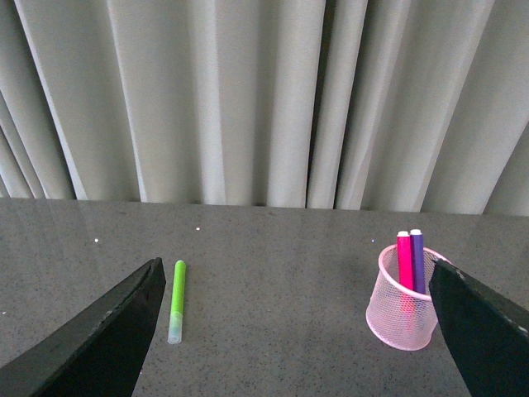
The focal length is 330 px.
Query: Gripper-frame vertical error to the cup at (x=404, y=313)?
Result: 8.7 inches down
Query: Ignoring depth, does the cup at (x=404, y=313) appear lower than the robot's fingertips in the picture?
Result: Yes
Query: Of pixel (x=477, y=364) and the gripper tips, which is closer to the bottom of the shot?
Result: Pixel (x=477, y=364)
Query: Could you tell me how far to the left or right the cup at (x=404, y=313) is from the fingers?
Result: 5.8 inches to the right
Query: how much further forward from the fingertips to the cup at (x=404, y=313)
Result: About 7.0 inches
